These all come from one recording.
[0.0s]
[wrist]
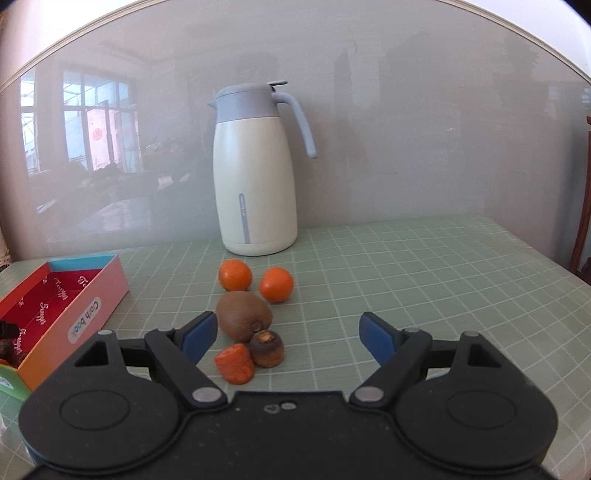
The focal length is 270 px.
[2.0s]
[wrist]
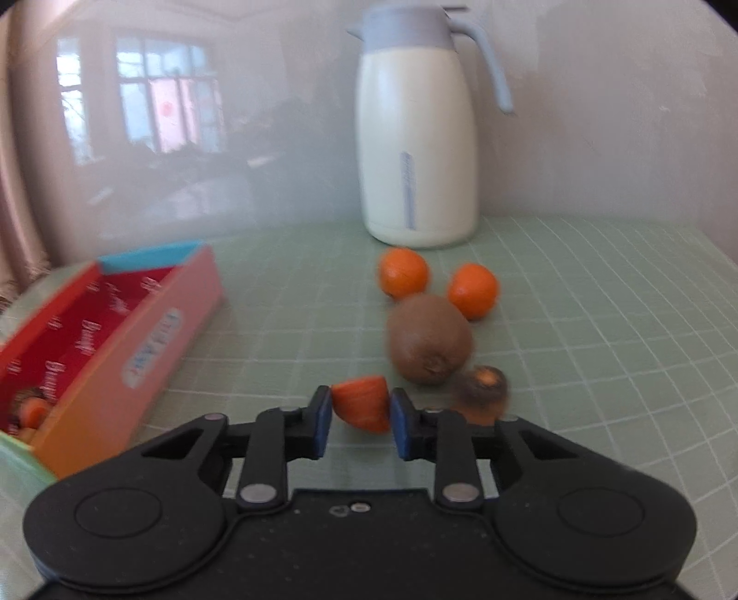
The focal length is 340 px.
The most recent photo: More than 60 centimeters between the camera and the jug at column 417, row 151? No
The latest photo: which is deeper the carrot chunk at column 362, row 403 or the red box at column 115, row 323 Between the carrot chunk at column 362, row 403 and the red box at column 115, row 323, the greater distance from the camera belongs to the red box.
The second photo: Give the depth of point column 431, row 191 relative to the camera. The camera sees point column 431, row 191 at a depth of 31.6 centimeters.
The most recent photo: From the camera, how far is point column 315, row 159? The z-distance from the camera to point column 315, row 159 is 43.0 centimeters.
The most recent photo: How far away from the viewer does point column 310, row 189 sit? Point column 310, row 189 appears at a camera distance of 45.4 centimeters.
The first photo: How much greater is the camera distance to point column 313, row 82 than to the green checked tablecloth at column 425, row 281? From the camera, point column 313, row 82 is more distant than the green checked tablecloth at column 425, row 281 by 11.3 centimeters.
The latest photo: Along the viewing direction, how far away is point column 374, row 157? The range from the camera to point column 374, row 157 is 32.0 centimeters.
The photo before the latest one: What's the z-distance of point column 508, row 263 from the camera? The z-distance from the camera to point column 508, row 263 is 33.0 centimeters.
